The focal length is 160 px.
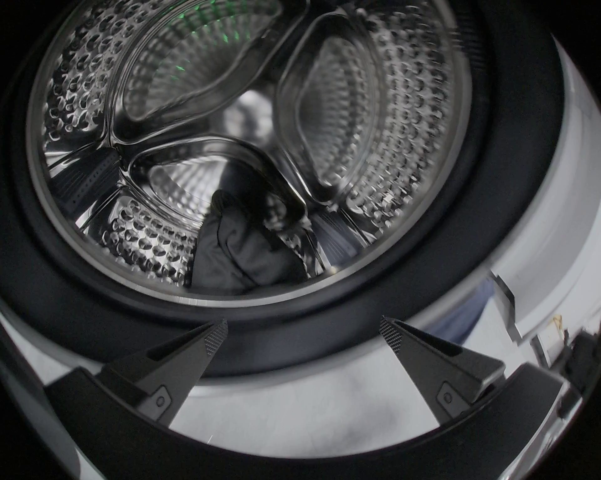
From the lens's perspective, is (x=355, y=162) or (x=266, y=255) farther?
(x=355, y=162)

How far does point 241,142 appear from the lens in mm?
227

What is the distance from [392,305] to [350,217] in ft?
0.805

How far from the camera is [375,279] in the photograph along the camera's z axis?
0.484 feet

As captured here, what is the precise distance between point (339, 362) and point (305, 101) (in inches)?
13.18

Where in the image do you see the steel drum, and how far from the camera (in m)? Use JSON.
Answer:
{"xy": [339, 106], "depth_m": 0.241}

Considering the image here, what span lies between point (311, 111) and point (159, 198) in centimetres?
31.1

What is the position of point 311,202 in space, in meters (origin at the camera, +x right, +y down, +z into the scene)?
(0.025, -0.084, 0.359)

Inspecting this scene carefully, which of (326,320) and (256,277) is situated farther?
(256,277)

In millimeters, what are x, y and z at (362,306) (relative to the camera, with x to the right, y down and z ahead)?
(58, 63, 140)

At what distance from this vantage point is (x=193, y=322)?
0.121m

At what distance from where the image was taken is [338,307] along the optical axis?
15.1cm

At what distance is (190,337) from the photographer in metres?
0.064

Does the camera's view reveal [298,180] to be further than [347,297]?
Yes

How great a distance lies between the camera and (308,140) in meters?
0.258

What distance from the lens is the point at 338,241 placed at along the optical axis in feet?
0.897

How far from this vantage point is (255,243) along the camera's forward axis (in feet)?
0.759

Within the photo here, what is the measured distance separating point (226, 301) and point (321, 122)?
1.015 ft
